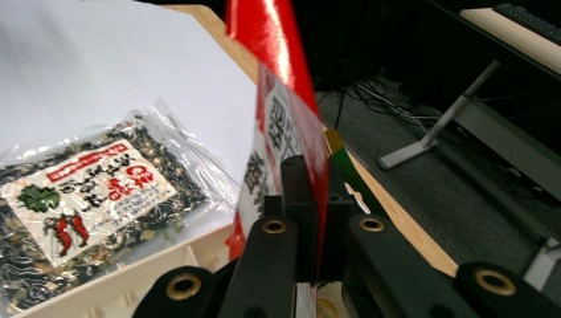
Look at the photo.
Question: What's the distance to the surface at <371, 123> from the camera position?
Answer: The depth is 68.1 in.

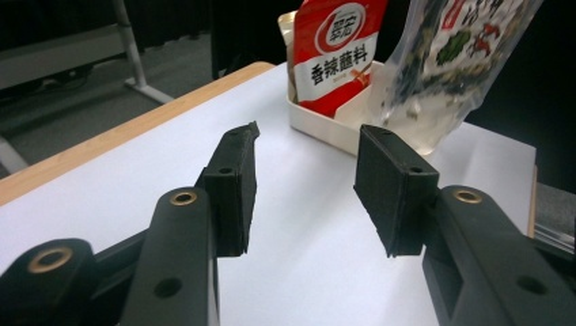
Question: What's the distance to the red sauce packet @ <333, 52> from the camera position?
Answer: The depth is 16.2 in.

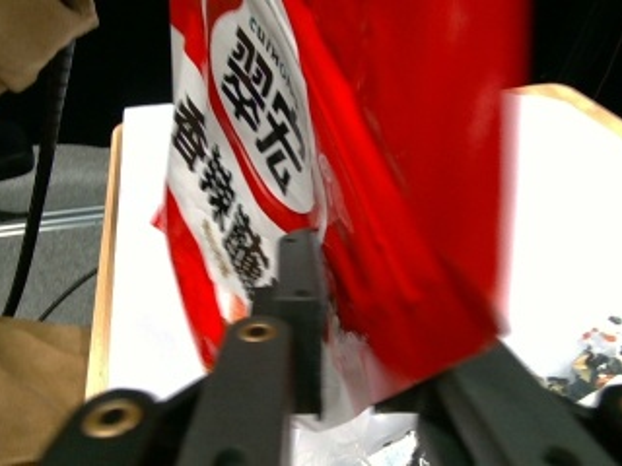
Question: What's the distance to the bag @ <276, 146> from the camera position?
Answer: The depth is 4.4 in.

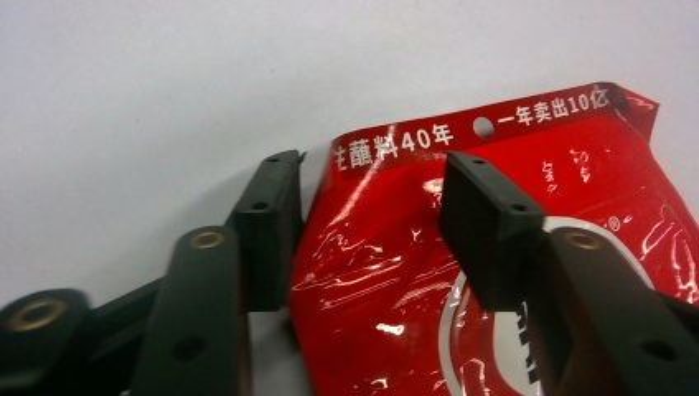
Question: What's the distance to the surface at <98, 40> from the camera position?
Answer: The depth is 4.4 in.

